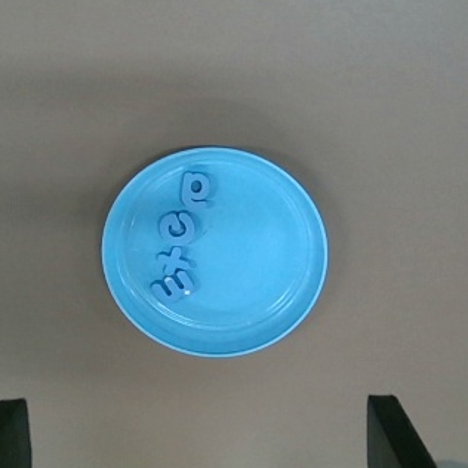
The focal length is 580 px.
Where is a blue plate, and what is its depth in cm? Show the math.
Position in the image: (214, 246)
Endpoints: (102, 251), (326, 251)
Size in pixels = 326 - 102 = 224 px
True size ≈ 19.6 cm
Distance from the camera = focal length · true size / size in pixels = 580 · 19.6 / 224 = 50.8 cm
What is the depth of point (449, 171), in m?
0.499
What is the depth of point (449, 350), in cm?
54.9
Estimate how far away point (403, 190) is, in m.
0.505
